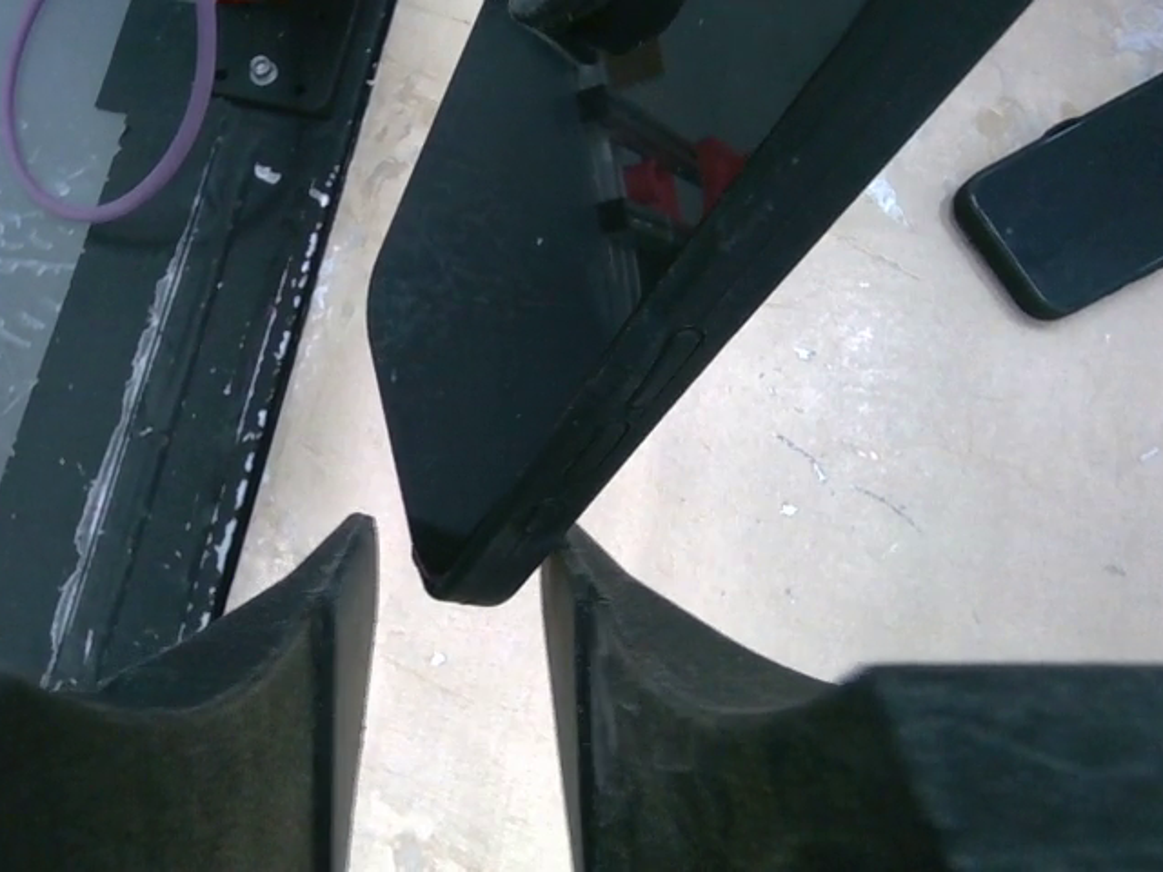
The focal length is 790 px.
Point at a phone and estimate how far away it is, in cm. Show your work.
Pixel: (1096, 204)
Endpoints: (1081, 116), (1159, 266)
Size in the image = √((1159 - 1081)² + (266 - 116)²) = 169 px
True size ≈ 7.5 cm
Distance from the camera = focal length × true size / size in the image = 790 × 7.5 / 169 = 35.1 cm
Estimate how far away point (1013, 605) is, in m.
0.33
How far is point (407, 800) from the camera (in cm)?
33.1
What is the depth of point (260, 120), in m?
0.38
